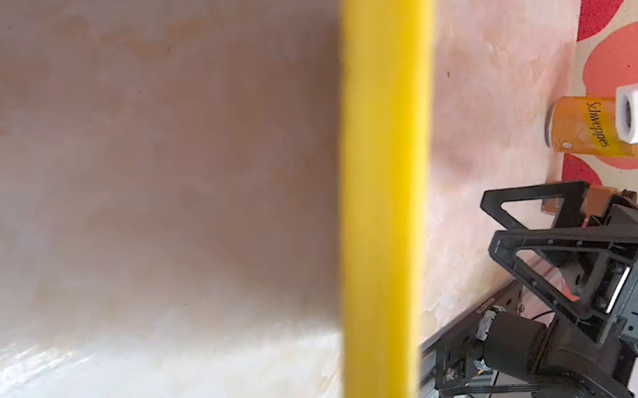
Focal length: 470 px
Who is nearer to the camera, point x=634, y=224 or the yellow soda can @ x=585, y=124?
point x=634, y=224
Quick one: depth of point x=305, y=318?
29.9 centimetres
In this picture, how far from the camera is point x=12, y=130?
18.2 centimetres
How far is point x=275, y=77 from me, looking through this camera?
26.0 centimetres
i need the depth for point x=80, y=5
19.3 centimetres
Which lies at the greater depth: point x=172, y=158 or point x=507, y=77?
point x=507, y=77
